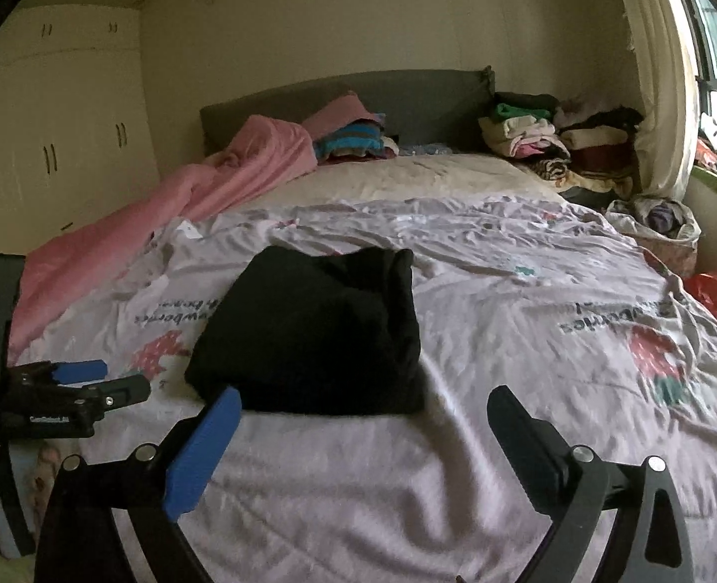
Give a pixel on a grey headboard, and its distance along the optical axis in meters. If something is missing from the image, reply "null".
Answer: (416, 100), 1.69 metres
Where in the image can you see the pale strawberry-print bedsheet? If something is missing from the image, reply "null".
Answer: (516, 325)
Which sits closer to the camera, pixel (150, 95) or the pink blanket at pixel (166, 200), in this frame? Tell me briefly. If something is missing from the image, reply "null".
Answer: Going with the pink blanket at pixel (166, 200).
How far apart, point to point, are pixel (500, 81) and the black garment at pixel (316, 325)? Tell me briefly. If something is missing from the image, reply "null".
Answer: Looks like 2.36 metres.
